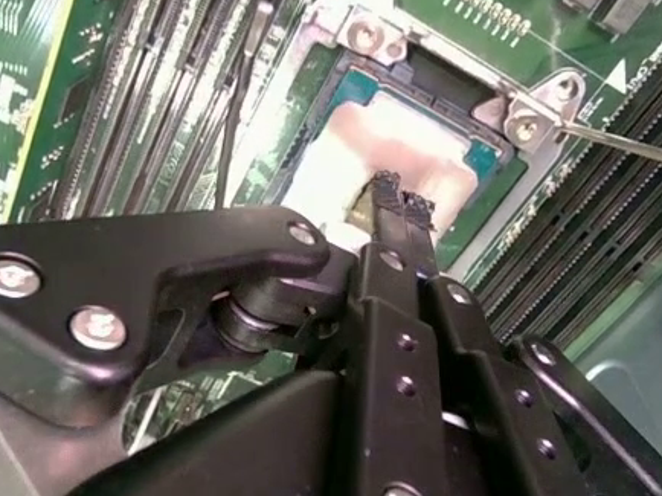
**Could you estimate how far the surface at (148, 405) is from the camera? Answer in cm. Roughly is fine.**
~21 cm

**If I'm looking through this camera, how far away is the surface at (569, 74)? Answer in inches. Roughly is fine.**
~6 in

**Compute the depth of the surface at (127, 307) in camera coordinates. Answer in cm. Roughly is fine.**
~8 cm

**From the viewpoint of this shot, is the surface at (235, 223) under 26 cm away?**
Yes

